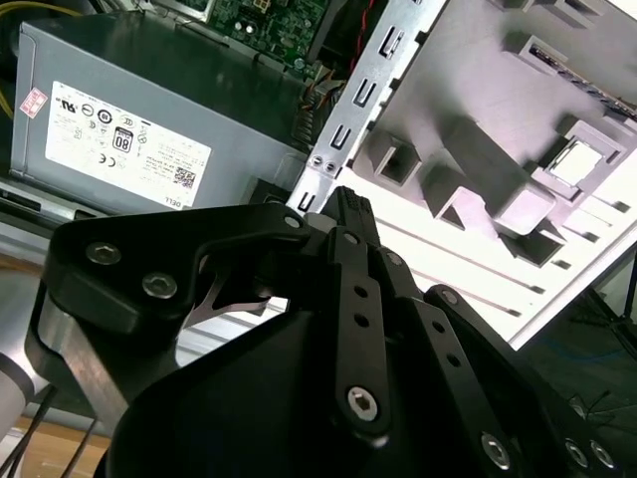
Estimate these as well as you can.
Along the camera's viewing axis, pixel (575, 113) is 33 centimeters out.
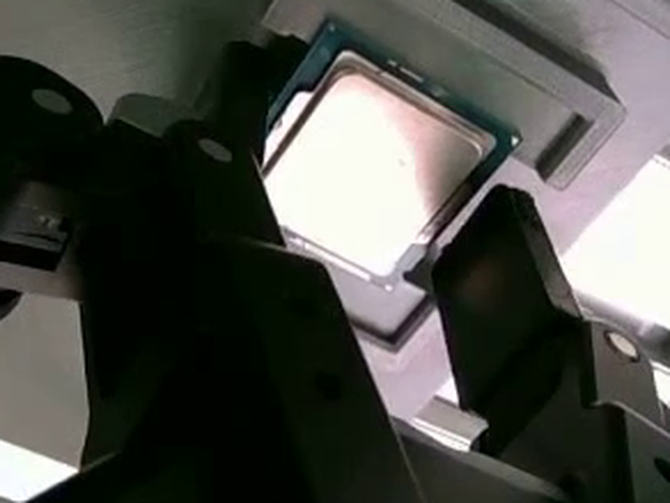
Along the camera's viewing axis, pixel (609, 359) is 12 centimeters out.
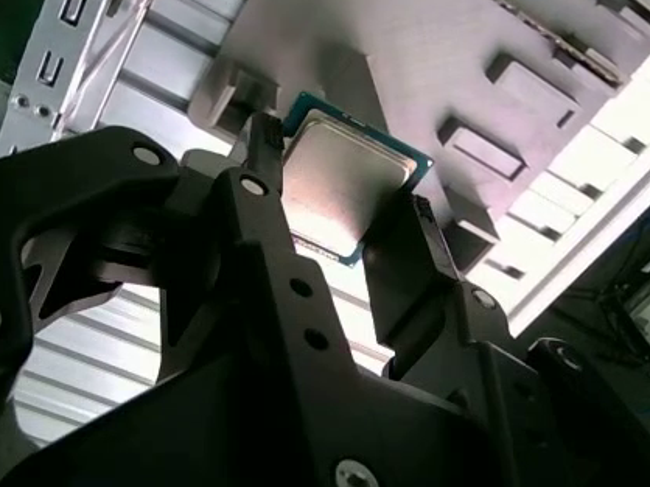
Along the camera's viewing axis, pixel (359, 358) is 51 centimeters out.
